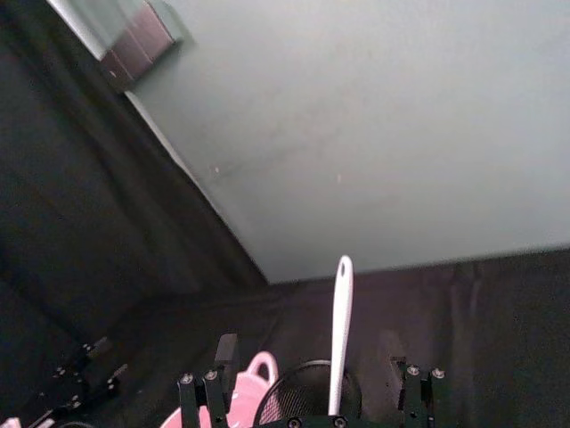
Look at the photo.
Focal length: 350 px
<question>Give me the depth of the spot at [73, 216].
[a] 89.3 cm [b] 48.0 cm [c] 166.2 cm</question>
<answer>a</answer>
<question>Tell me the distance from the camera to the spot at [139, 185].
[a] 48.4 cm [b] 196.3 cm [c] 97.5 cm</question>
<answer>c</answer>
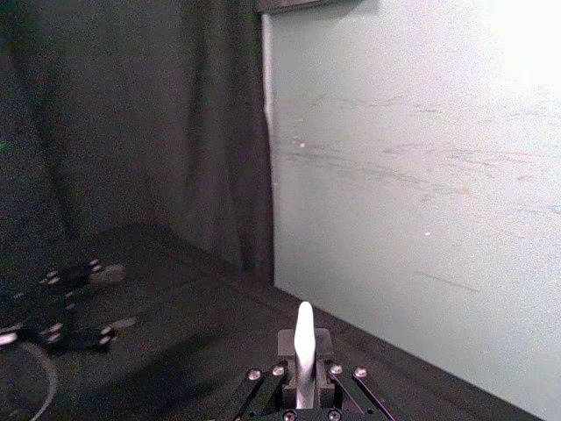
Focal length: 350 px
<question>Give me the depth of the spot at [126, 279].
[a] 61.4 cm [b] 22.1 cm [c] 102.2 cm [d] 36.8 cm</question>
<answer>a</answer>
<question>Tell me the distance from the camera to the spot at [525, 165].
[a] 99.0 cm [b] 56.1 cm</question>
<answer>b</answer>
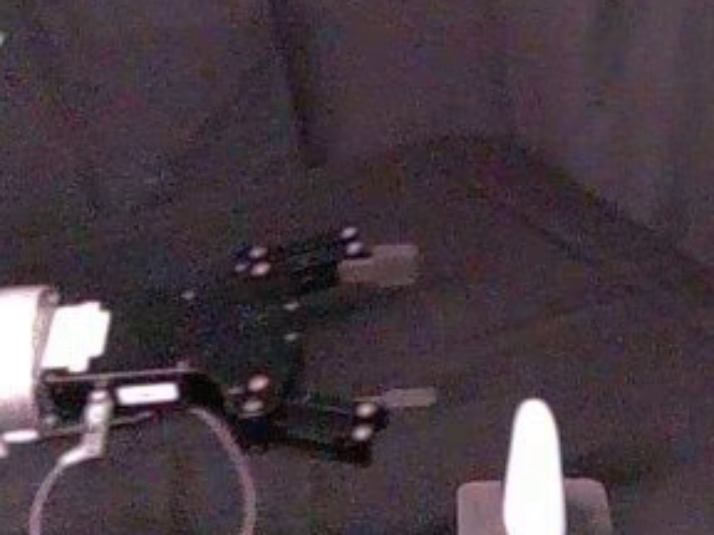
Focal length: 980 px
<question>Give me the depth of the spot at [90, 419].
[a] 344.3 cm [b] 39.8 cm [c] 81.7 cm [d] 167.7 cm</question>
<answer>b</answer>
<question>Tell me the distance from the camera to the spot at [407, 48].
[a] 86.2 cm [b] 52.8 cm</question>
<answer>a</answer>
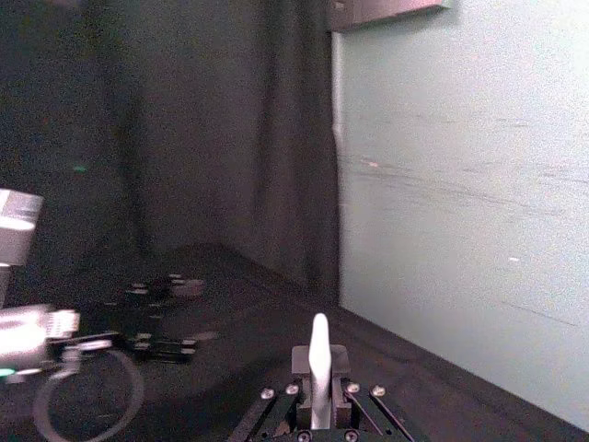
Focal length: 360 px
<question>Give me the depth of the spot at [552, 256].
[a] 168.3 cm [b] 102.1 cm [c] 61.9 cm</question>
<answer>c</answer>
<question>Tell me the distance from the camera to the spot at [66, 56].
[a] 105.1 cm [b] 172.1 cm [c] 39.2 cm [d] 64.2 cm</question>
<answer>d</answer>
